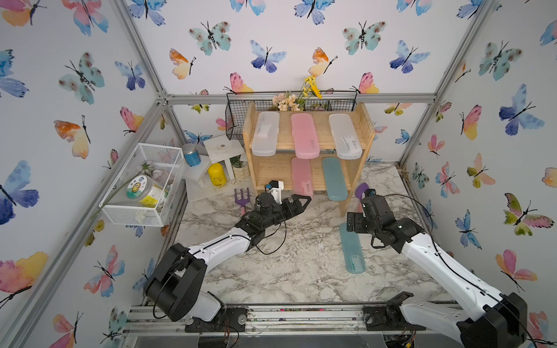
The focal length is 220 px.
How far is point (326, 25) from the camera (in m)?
0.774
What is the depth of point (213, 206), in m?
1.063
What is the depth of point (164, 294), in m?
0.437
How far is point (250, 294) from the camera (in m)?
0.814
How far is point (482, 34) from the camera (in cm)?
75.5
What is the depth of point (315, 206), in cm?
106.0
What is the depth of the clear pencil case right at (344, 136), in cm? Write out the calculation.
Edge pixels: (333, 139), (356, 133)
Physical span ≈ 7.8 cm
Span in the image = √((356 - 333)² + (139 - 133)²) = 24 px
Depth = focal length · physical span / span in the image = 220 · 7.8 / 24 = 71.5 cm
